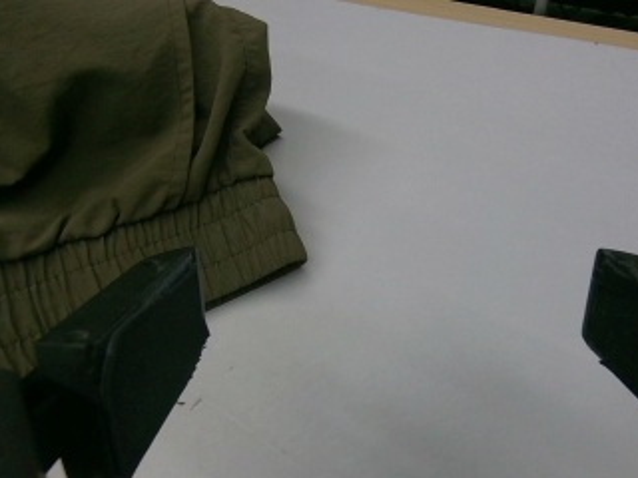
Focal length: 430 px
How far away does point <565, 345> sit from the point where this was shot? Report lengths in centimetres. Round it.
17 cm.

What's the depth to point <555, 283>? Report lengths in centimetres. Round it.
19 cm.

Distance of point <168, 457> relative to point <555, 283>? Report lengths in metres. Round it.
0.18 m.

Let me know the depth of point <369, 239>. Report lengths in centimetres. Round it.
22 cm.

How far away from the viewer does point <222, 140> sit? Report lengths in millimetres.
209 mm.

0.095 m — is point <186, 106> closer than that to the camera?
No.

